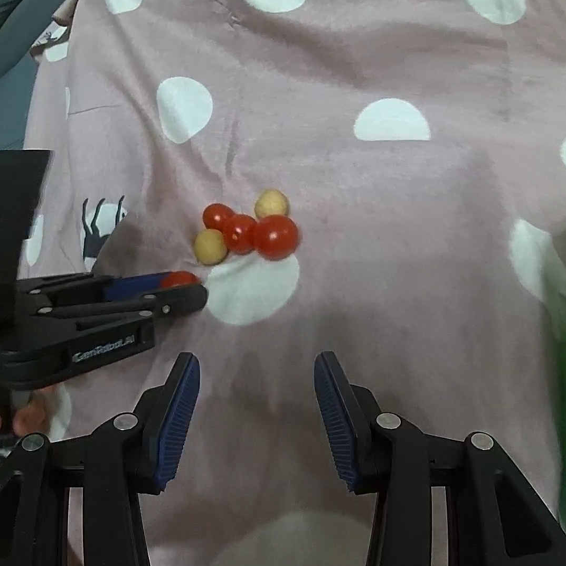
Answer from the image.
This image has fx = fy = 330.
Input: how wide the darker red tomato at pixel (x=277, y=234) is?
Output: 0.031 m
Input: Work out how far the darker red tomato at pixel (x=277, y=234) is from the camera's viewpoint.
A: 0.216 m
B: 0.352 m
C: 0.132 m
D: 0.574 m
Output: A
